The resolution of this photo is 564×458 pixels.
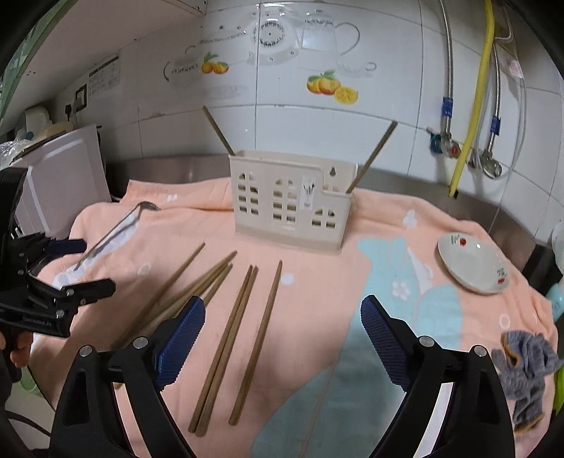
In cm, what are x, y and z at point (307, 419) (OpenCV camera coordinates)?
(2.4, 16.5, 14.8)

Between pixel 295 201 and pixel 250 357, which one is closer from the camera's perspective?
pixel 250 357

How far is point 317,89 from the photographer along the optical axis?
33.6 cm

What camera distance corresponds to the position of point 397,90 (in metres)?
0.301

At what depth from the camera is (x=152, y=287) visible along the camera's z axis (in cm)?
26.7

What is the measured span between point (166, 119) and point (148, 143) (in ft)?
0.295

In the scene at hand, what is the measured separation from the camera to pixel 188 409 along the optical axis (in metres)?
0.144

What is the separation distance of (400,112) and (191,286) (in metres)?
0.479

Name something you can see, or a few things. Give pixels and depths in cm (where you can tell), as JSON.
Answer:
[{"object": "yellow hose", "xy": [478, 105]}, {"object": "grey cloth", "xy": [528, 370]}, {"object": "holder", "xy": [289, 201], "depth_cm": 31.7}, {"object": "small white dish", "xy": [472, 264]}, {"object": "white appliance", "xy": [63, 176]}]

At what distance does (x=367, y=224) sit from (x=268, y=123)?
292mm

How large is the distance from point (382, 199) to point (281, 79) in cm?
31.2

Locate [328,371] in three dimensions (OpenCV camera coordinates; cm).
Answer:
(4.8, 13.5, 19.1)

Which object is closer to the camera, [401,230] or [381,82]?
[381,82]

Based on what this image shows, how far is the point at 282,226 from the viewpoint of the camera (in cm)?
34.6

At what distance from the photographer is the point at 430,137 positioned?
335 millimetres

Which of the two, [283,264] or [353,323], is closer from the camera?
[353,323]

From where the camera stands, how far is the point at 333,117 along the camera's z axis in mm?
364

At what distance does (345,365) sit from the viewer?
0.195m
